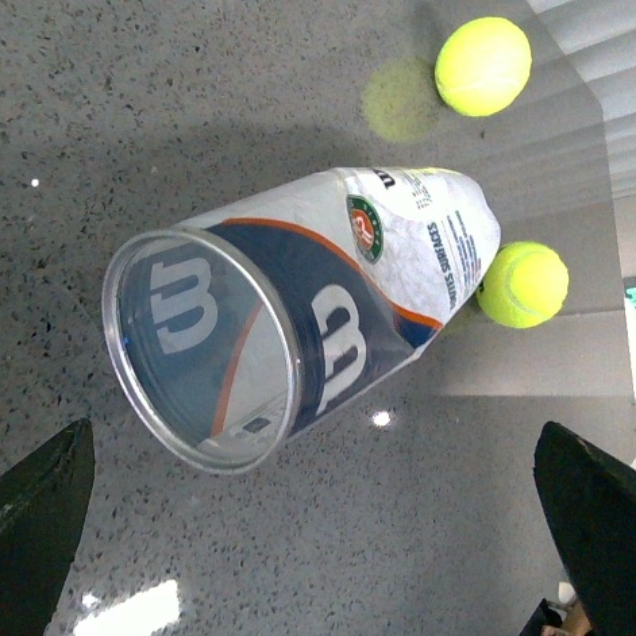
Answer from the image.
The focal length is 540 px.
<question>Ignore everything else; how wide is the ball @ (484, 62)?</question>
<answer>I'd estimate 2.5in.</answer>
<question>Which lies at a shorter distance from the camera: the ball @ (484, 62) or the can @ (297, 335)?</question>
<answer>Closer: the can</answer>
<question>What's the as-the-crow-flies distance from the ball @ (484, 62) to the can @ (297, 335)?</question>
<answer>Roughly 13.3in.</answer>
